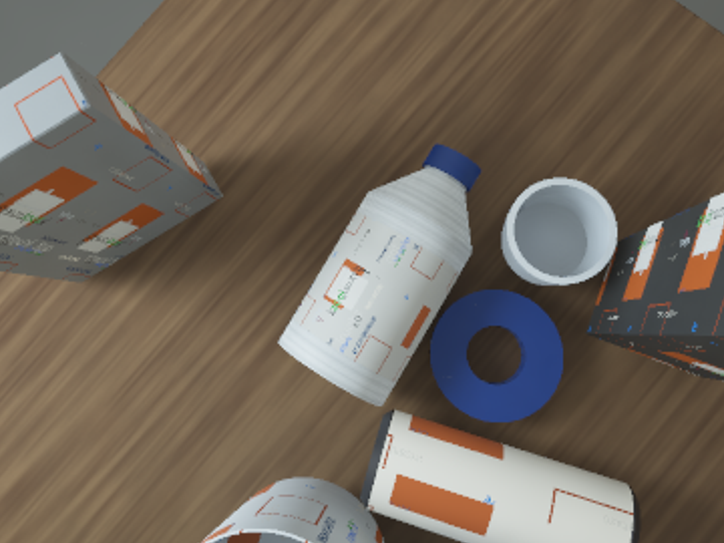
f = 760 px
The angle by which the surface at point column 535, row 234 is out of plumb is 90°.
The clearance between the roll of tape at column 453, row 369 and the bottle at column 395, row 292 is 6 mm.
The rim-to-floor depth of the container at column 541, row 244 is 46 mm.
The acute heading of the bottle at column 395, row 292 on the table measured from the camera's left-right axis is 59°.
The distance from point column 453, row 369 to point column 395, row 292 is 67 mm.
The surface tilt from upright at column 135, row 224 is 0°.
